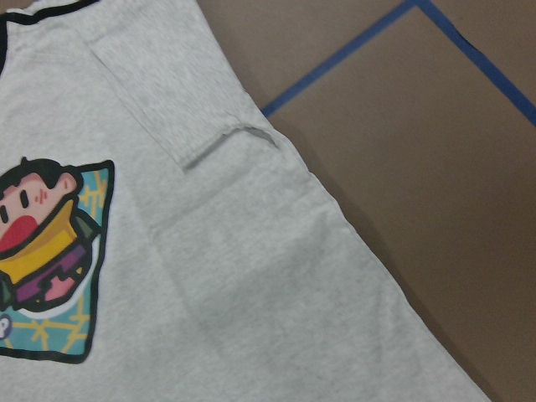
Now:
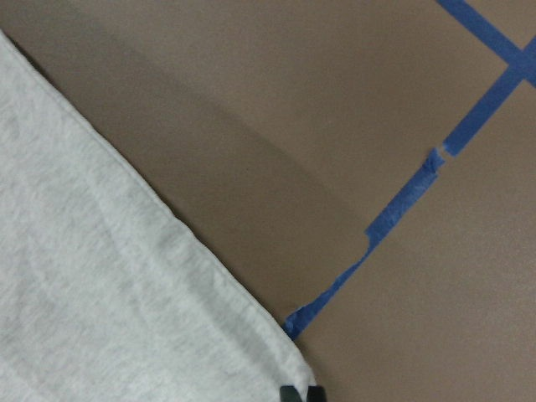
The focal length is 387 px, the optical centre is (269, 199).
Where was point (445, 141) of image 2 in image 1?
out of view
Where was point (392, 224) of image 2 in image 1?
out of view
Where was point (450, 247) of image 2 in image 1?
out of view
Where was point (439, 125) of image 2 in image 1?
out of view
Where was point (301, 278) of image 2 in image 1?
out of view
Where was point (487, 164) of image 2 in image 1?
out of view
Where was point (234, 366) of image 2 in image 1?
out of view
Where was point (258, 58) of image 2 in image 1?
out of view
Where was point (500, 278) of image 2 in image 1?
out of view
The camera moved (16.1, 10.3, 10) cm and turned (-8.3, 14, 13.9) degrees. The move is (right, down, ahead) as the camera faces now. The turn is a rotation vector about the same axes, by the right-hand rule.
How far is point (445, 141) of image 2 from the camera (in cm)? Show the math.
Same point in image 1: out of view, so can't triangulate
Estimated depth ≈ 20.1 cm
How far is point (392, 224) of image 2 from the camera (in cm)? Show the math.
Same point in image 1: out of view, so can't triangulate
Estimated depth ≈ 20.3 cm
